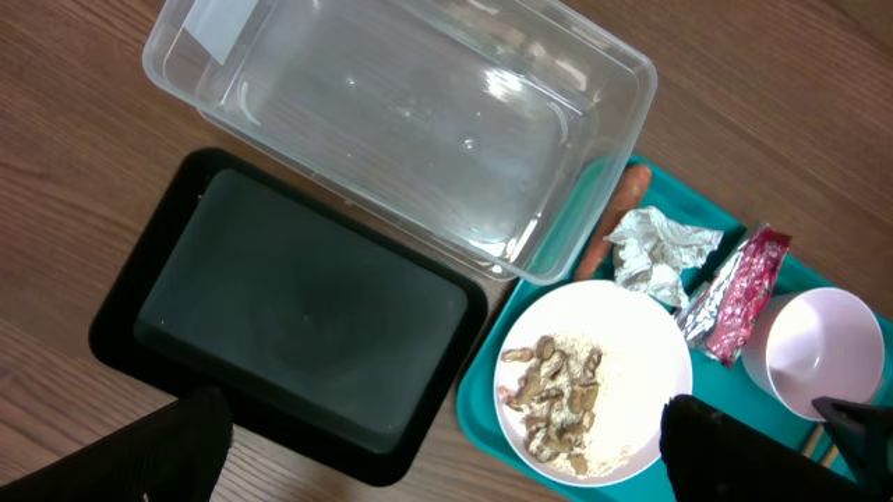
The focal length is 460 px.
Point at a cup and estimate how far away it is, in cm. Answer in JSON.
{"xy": [814, 349], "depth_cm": 44.2}
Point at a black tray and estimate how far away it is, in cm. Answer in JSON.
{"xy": [274, 306], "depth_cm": 38.8}
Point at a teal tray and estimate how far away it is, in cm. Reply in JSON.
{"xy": [727, 389], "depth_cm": 44.2}
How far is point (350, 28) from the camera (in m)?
0.397
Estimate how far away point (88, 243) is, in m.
0.372
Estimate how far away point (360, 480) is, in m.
0.387
